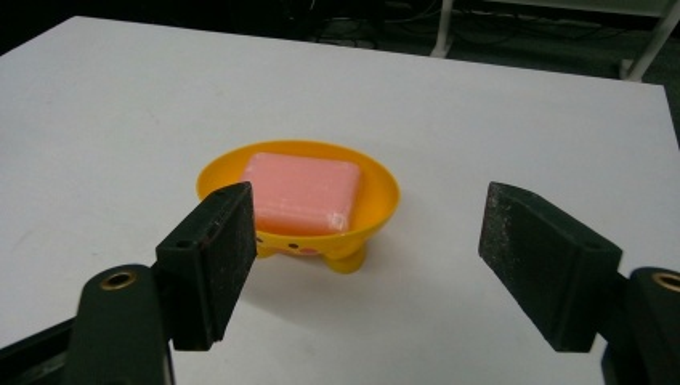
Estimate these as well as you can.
The distance between the lens and the surface at 279,243 is 193 mm.
The z-distance from the camera to the surface at 63,299 is 239 mm.
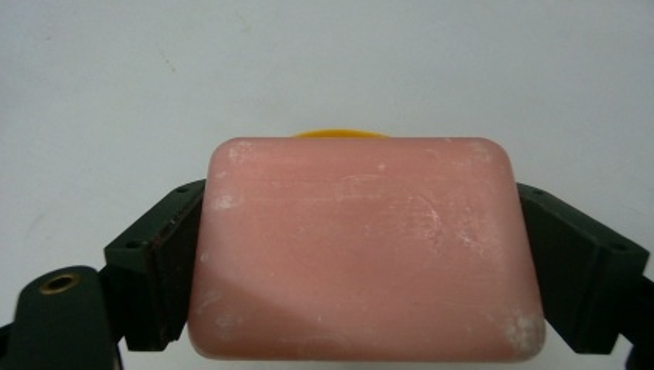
The distance between the lens and the surface at 296,301 is 70 mm.
The z-distance from the camera to the surface at 222,352 is 69 mm.
